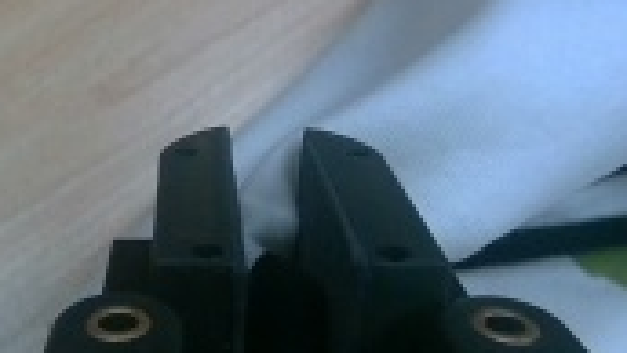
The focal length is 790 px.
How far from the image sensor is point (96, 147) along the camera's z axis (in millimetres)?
163

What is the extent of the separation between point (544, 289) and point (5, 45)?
12.4 cm

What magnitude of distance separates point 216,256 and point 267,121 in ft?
0.280

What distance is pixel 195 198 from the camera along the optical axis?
0.286 feet

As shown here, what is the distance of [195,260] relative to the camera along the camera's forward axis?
0.075 meters

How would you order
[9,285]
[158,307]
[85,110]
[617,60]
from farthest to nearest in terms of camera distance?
[85,110] → [9,285] → [617,60] → [158,307]

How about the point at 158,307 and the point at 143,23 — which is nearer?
the point at 158,307

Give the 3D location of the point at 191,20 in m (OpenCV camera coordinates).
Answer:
(-0.030, -0.038, 0.187)

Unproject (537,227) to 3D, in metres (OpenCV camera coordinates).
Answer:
(0.044, 0.010, 0.168)

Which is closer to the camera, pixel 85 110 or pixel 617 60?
pixel 617 60

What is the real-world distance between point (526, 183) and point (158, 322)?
7.7 cm

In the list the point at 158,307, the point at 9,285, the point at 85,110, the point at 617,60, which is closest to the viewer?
the point at 158,307

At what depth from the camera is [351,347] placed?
7.6cm

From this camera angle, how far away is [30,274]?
145 millimetres

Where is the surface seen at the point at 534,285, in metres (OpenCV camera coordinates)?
(0.040, 0.020, 0.159)

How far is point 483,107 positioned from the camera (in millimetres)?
121

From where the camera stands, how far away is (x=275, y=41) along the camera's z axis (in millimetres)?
188

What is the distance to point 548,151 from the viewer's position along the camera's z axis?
0.404ft

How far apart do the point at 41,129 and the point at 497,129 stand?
9.4 centimetres

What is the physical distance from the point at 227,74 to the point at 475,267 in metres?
0.068

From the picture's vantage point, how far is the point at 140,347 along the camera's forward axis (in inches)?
2.57
